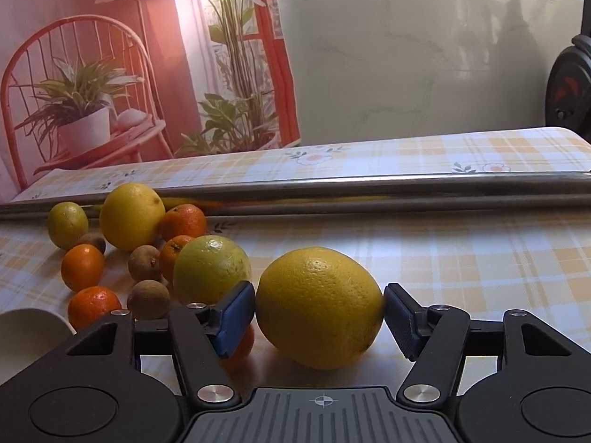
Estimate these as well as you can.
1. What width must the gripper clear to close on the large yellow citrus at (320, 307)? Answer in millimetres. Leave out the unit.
49
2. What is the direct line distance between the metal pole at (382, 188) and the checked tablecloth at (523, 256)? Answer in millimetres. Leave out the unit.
111
